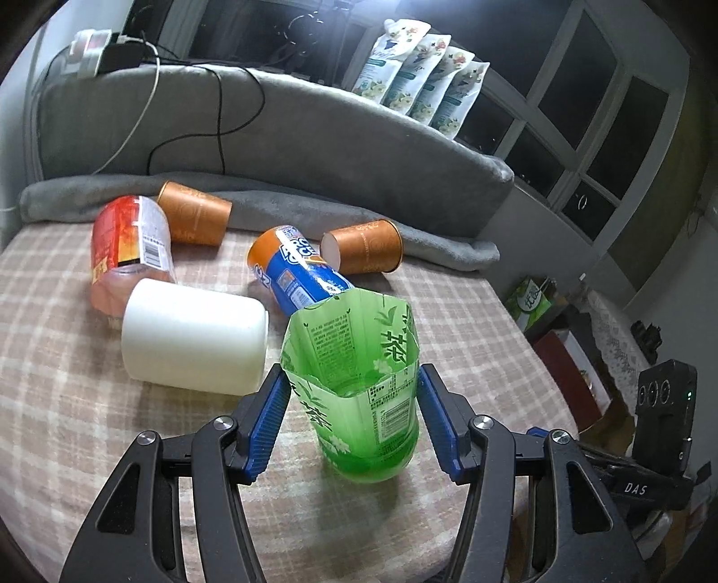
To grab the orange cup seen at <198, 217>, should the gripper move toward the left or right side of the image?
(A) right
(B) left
B

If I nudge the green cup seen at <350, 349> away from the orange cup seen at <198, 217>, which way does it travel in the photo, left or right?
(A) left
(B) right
B

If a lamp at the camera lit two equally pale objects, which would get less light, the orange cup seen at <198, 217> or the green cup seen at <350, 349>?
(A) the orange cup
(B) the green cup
A

